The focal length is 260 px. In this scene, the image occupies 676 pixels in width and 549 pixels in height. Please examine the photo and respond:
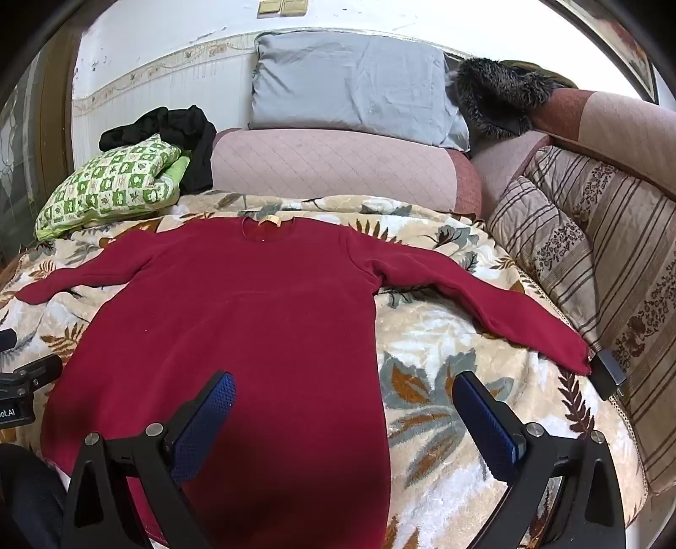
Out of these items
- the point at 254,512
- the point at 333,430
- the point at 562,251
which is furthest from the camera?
the point at 562,251

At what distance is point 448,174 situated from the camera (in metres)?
0.565

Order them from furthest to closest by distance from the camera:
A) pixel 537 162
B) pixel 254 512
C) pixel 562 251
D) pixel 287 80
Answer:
pixel 287 80 > pixel 537 162 > pixel 562 251 > pixel 254 512

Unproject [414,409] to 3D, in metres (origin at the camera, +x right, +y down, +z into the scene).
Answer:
(0.067, 0.100, 0.214)

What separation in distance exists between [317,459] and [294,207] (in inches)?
19.69

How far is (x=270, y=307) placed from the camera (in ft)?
0.944

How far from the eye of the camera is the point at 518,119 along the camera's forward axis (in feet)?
1.627

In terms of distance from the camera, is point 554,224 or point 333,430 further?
point 554,224

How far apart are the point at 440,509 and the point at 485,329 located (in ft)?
0.756

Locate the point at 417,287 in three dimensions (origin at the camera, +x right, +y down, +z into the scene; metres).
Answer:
(0.107, -0.016, 0.351)

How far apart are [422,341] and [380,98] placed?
653 millimetres

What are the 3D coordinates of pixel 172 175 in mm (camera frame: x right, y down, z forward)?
(-420, -311, 498)

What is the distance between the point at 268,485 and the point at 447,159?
0.742m

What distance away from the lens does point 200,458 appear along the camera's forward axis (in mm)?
70

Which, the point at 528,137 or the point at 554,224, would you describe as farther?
the point at 528,137

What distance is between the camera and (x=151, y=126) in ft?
1.549

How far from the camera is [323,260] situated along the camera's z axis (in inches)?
15.14

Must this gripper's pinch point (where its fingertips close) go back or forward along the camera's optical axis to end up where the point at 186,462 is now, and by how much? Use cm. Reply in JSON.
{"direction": "back", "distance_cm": 6.9}

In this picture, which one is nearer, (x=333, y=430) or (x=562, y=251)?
(x=333, y=430)

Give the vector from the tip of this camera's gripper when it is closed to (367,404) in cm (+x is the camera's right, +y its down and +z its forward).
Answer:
(2.2, 5.2, 7.6)

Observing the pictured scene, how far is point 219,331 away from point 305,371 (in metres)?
0.102

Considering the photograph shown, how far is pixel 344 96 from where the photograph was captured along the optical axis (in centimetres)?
54.6

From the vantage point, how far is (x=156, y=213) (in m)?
0.504

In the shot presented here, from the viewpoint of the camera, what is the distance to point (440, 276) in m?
0.312

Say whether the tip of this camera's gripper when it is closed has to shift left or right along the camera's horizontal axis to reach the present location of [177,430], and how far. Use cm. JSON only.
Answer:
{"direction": "left", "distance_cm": 5.3}

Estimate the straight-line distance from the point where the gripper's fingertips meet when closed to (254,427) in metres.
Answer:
0.107

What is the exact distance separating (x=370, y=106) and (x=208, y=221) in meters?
0.511
